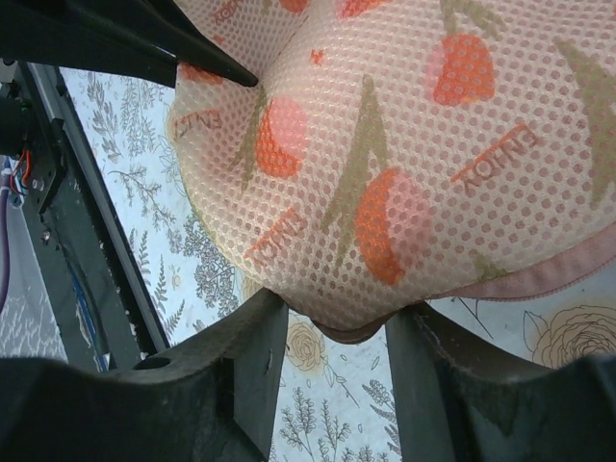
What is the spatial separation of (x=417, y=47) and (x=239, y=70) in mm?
67

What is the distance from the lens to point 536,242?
0.312 feet

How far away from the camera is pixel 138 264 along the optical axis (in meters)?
0.350

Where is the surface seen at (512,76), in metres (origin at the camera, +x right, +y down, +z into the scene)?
(0.051, -0.039, 0.101)

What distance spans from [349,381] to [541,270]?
0.138 meters

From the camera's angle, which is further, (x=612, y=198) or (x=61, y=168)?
(x=61, y=168)

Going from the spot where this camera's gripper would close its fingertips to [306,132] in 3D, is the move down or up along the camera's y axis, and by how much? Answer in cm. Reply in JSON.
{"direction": "up", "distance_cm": 4.8}

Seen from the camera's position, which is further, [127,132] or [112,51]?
[127,132]

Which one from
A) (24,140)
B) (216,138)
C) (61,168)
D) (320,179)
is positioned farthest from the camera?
(24,140)

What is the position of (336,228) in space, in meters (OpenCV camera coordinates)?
(0.008, -0.001, 0.114)

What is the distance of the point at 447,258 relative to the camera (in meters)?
0.103

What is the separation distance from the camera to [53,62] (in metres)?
0.126

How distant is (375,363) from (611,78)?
0.155m

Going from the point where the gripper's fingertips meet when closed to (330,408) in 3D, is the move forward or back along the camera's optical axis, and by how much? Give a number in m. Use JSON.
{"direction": "forward", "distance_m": 0.072}

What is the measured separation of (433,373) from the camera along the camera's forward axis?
0.069m

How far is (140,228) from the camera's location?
0.347 meters

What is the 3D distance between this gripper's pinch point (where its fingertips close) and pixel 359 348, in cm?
7.5

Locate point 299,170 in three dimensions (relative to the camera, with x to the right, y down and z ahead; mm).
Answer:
(-2, -17, 120)

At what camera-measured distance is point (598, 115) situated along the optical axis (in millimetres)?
93

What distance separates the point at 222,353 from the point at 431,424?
41 millimetres

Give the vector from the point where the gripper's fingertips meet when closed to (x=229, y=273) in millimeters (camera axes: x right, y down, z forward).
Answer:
(-61, 8, 127)

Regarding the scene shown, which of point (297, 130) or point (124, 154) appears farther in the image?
point (124, 154)

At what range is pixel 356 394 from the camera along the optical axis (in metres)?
0.210

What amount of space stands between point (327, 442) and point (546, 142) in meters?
0.190

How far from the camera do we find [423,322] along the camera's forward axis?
0.097 m

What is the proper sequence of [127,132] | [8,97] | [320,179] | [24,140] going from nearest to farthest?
[320,179] < [127,132] < [24,140] < [8,97]

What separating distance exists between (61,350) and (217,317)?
250 millimetres
